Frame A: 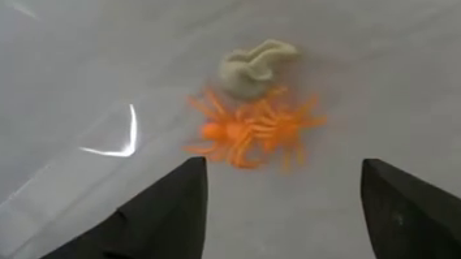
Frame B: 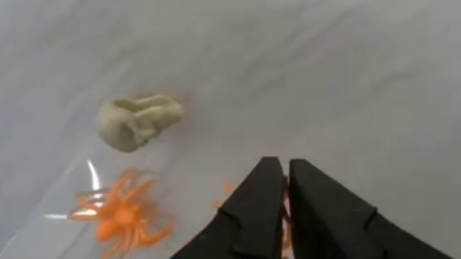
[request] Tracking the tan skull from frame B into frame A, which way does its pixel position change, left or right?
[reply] Right.
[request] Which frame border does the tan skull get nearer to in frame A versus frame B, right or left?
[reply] Right.
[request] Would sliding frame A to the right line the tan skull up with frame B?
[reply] No.
